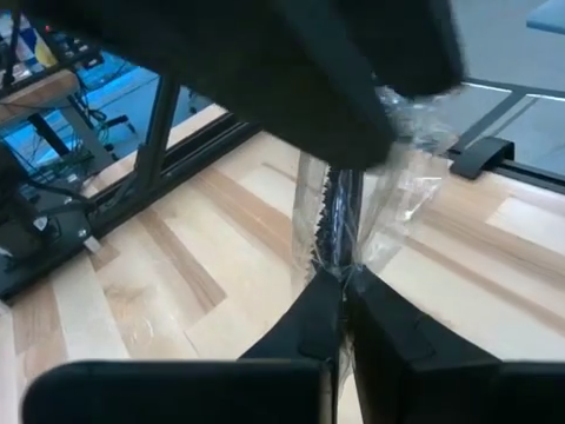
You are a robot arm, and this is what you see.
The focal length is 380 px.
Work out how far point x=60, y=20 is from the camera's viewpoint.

That's 7.1 cm.

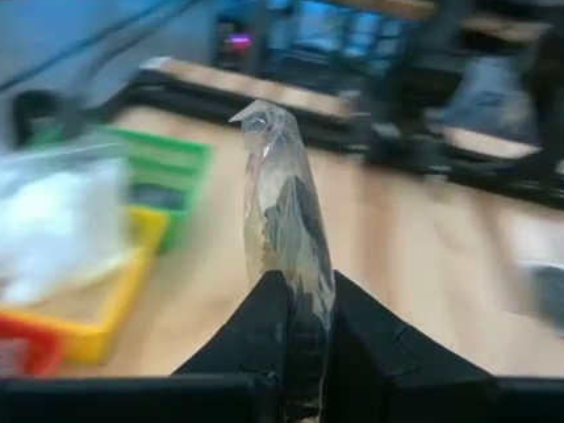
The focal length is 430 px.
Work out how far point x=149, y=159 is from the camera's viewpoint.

That's 41.9 cm.

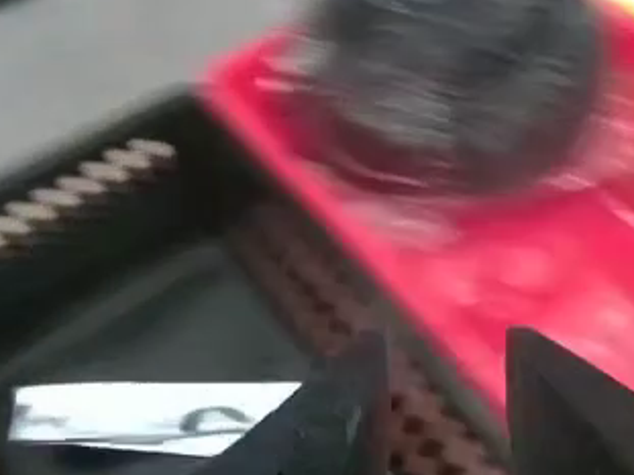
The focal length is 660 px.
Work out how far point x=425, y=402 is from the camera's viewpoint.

That's 14.5 cm.

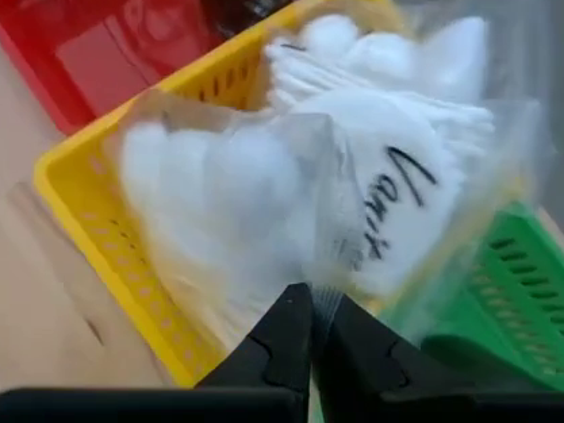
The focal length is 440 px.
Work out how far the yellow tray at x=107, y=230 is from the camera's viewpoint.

That's 15.7 cm.

